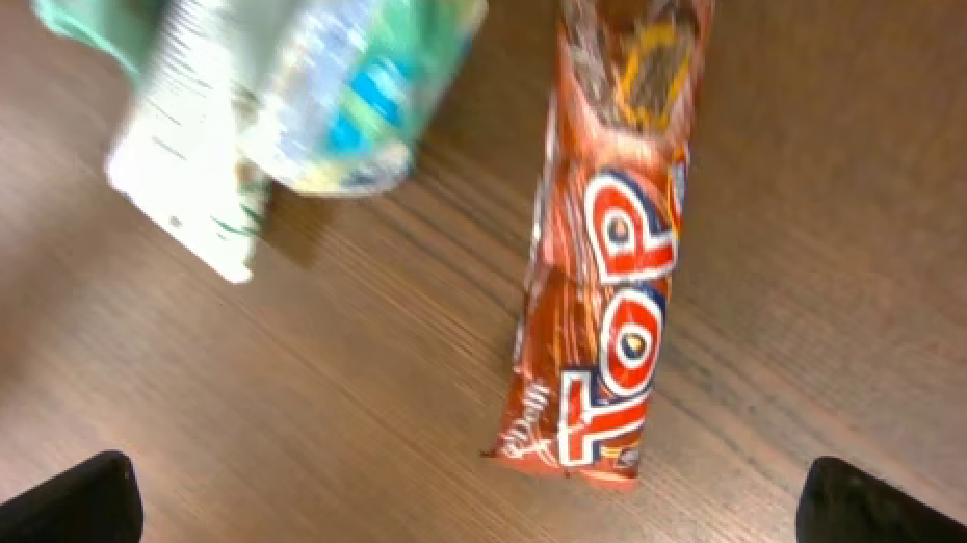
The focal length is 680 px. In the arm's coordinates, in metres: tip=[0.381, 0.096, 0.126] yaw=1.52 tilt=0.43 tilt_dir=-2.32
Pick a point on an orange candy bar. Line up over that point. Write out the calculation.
Orange candy bar: pixel (620, 269)
Spot straight below the gripper: (596, 308)
Offset right in the image ≈ 0.007 m
Offset up in the image ≈ 0.012 m
Image right, in the arm's axes = (cos(yaw), sin(yaw)) = (cos(1.52), sin(1.52)) = (0.051, 0.999)
Image up, in the arm's axes = (-sin(yaw), cos(yaw)) = (-0.999, 0.051)
Move = offset right × image right + offset up × image up = 0.007 × (0.051, 0.999) + 0.012 × (-0.999, 0.051) = (-0.012, 0.008) m
New position = tip + move = (0.381, 0.096) + (-0.012, 0.008) = (0.369, 0.104) m
Length of the move = √((-0.012)² + 0.008²) = 0.014 m
Lined up before the move (within 0.02 m)? 0.014 < 0.02, so yes
